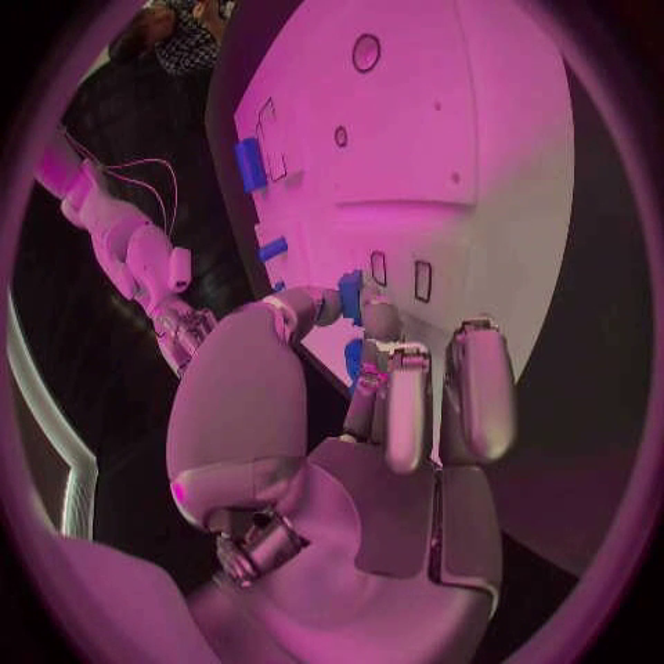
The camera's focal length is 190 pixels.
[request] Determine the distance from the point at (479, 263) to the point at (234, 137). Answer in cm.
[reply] A straight line from the point at (479, 263) to the point at (234, 137) would be 42.9 cm long.
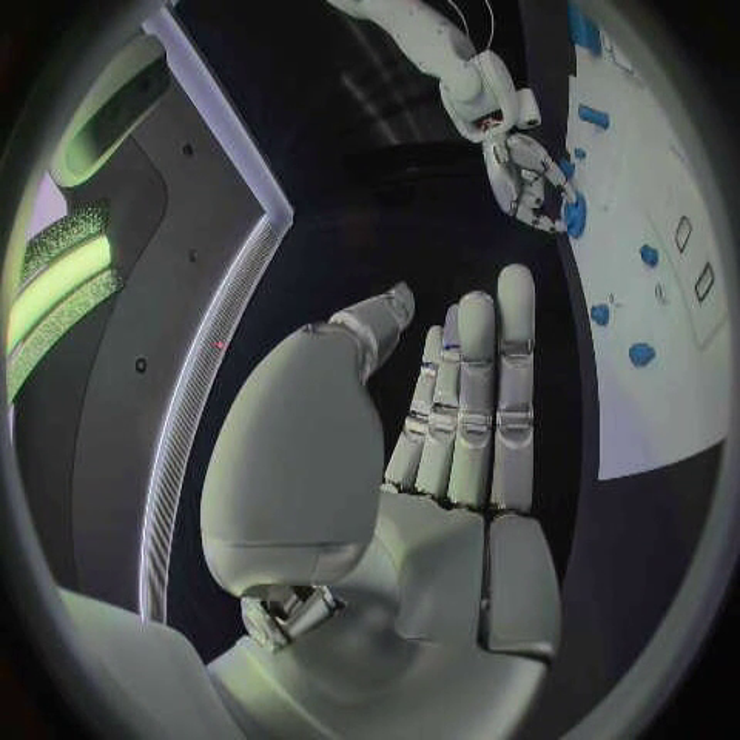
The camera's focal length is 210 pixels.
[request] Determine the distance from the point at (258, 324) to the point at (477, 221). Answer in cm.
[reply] A straight line from the point at (258, 324) to the point at (477, 221) would be 138.8 cm long.
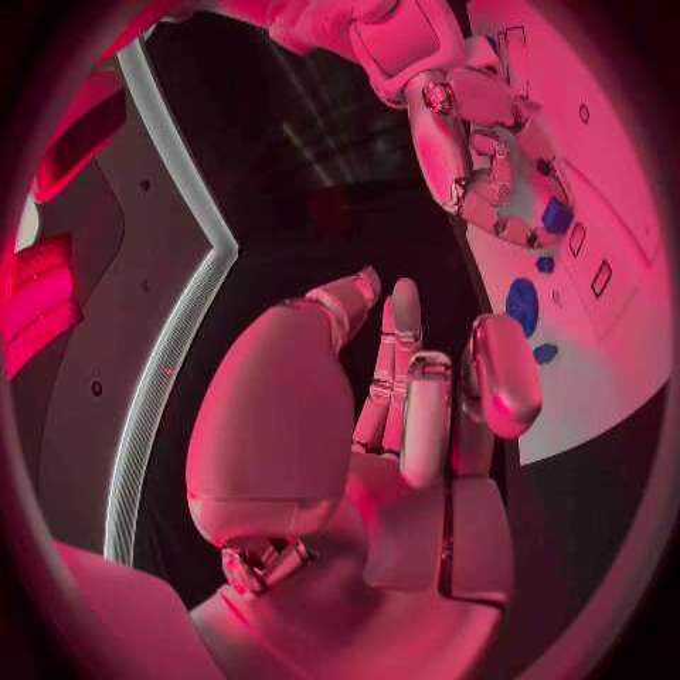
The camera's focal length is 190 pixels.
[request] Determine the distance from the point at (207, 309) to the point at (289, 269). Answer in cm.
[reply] A straight line from the point at (207, 309) to the point at (289, 269) would be 88.2 cm long.
